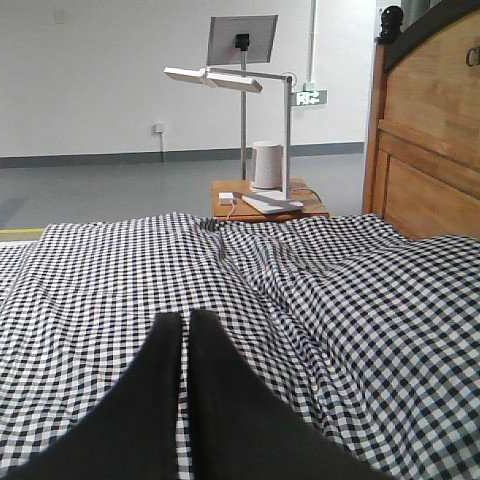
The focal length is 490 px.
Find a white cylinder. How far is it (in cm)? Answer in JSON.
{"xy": [267, 152], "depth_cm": 190.1}
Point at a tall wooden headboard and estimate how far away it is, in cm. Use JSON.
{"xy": [434, 182], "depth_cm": 117.1}
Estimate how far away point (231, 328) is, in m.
0.87
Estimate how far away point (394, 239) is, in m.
1.30
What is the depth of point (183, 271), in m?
1.08
